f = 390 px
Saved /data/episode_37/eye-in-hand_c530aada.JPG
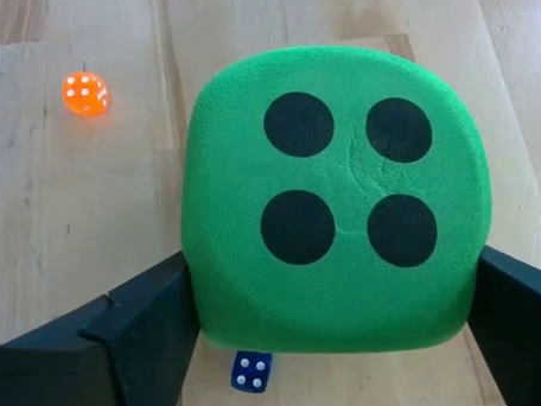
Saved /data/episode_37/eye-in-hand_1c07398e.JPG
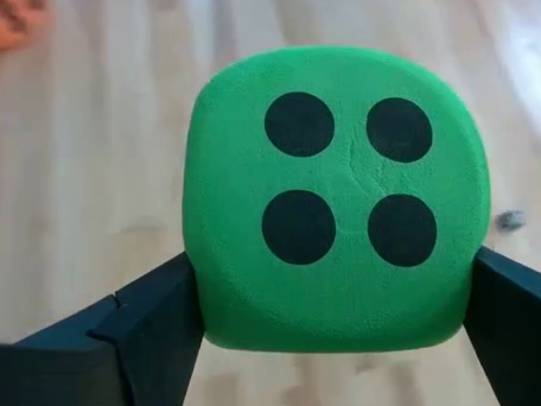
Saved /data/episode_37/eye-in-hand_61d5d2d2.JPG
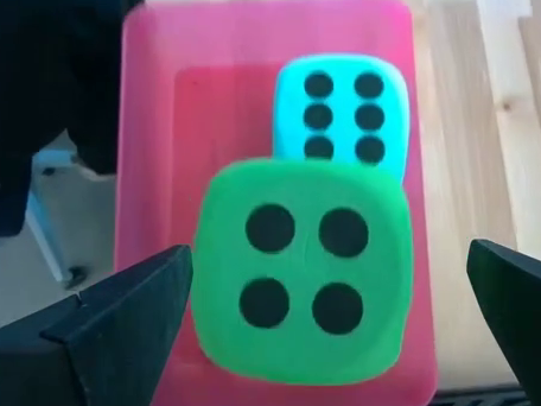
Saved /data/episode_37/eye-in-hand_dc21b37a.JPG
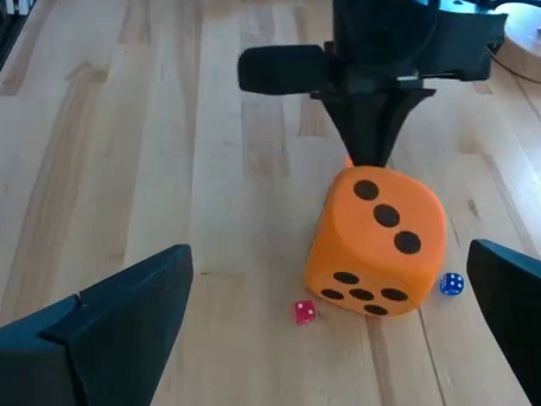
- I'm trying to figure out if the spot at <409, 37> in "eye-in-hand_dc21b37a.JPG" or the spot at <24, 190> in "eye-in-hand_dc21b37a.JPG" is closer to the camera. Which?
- the spot at <409, 37> in "eye-in-hand_dc21b37a.JPG"
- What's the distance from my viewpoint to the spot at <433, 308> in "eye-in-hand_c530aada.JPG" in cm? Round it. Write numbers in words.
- nine centimetres
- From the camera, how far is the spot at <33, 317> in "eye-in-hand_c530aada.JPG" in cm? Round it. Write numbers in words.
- sixteen centimetres
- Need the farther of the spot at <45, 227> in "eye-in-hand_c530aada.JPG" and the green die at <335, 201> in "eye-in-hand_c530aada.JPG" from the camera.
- the spot at <45, 227> in "eye-in-hand_c530aada.JPG"
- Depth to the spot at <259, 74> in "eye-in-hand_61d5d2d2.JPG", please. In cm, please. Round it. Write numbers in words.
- thirty-one centimetres
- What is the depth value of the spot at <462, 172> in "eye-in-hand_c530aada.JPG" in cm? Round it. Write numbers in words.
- nine centimetres
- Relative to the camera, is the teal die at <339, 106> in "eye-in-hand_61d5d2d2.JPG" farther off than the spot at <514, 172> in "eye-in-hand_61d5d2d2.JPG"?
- nope
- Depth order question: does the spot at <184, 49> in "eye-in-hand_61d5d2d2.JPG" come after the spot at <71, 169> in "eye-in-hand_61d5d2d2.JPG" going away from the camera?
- nope
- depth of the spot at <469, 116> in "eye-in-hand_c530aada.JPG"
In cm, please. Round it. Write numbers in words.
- nine centimetres
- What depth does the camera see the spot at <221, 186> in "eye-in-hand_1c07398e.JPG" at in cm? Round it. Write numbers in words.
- nine centimetres
